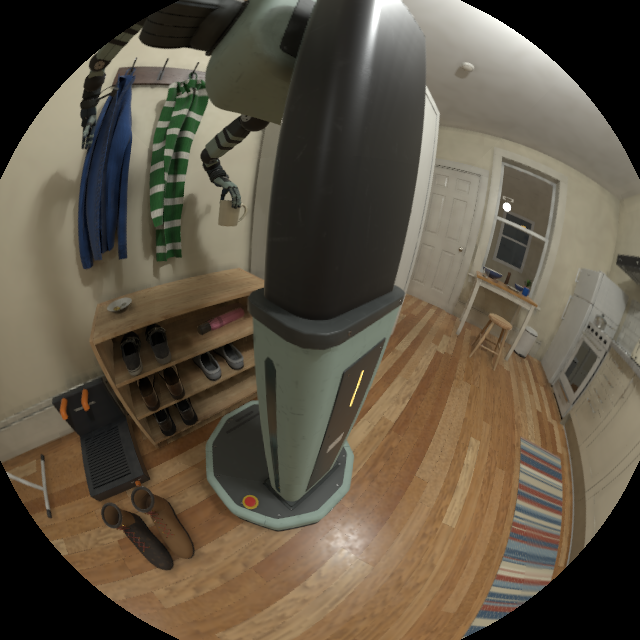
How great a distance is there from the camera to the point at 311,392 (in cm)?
19.4

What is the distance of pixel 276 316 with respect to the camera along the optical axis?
0.172 meters

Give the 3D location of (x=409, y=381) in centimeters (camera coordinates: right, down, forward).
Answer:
(63.2, 43.4, 135.2)

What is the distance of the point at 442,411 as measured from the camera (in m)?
1.113

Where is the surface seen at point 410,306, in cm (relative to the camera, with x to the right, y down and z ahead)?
(120.8, -18.0, 263.0)

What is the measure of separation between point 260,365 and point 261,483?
535 millimetres

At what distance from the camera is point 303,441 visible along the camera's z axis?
24.3 centimetres

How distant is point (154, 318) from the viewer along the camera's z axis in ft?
1.710

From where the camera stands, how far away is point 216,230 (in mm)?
875

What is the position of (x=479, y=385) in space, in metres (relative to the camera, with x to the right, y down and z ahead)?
(1.334, 0.548, 1.348)

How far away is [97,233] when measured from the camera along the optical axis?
1.174 ft

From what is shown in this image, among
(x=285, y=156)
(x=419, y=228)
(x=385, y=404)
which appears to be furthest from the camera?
(x=419, y=228)

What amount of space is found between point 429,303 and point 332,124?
10.619ft

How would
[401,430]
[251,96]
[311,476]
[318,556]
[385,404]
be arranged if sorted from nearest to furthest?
[251,96] → [311,476] → [318,556] → [401,430] → [385,404]

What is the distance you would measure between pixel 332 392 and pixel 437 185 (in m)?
3.241

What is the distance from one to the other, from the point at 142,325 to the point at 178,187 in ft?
1.827

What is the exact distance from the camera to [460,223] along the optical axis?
220.0 centimetres

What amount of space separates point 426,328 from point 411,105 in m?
2.293

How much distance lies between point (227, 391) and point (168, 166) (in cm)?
109.8

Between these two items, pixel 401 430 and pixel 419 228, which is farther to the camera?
pixel 419 228

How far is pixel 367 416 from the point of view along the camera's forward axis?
3.489 feet

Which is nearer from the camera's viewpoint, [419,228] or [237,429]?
[237,429]

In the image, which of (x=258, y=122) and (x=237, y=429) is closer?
(x=258, y=122)
